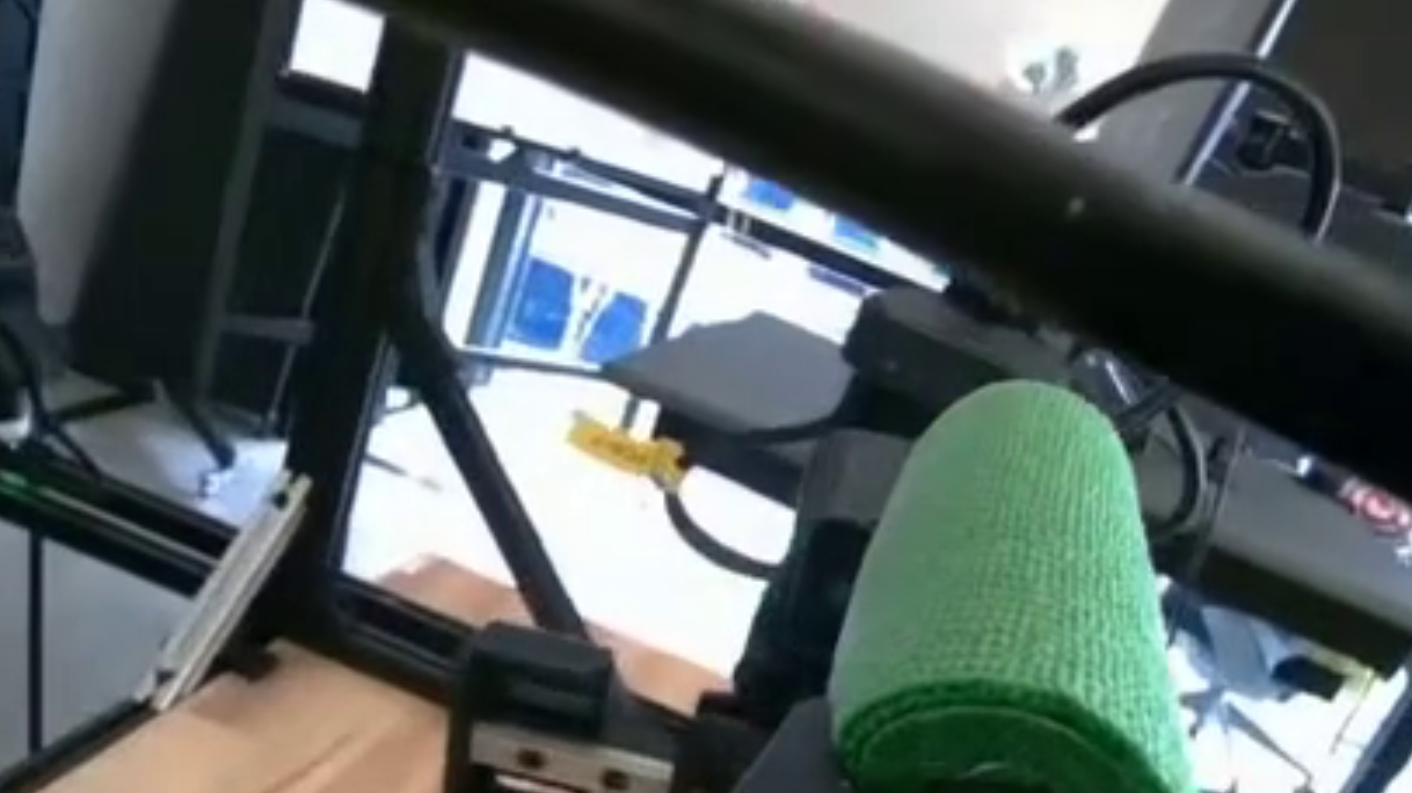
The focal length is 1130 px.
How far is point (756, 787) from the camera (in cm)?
8.6
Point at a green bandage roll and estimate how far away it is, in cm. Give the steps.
Pixel: (1003, 683)
Edge pixels: (842, 761), (1183, 744)
Apparent size = √((1183 − 842)² + (761 − 744)²) = 341 px
Physical size ≈ 2.7 cm
Depth = focal length × physical size ÷ apparent size = 1130 × 2.7 ÷ 341 = 8.9 cm
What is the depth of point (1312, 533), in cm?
106.9
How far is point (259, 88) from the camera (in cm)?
240.0
